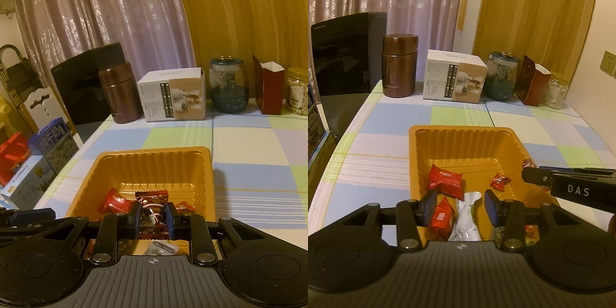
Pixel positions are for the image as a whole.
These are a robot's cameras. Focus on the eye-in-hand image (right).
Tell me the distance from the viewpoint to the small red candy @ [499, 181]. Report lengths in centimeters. 32 centimeters
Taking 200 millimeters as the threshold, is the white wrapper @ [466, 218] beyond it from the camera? Yes
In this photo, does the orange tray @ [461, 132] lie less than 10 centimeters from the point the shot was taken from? No
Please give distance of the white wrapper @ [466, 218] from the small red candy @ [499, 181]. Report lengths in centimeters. 11 centimeters
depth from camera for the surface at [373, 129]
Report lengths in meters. 0.38 meters
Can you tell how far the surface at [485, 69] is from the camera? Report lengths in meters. 0.48 meters
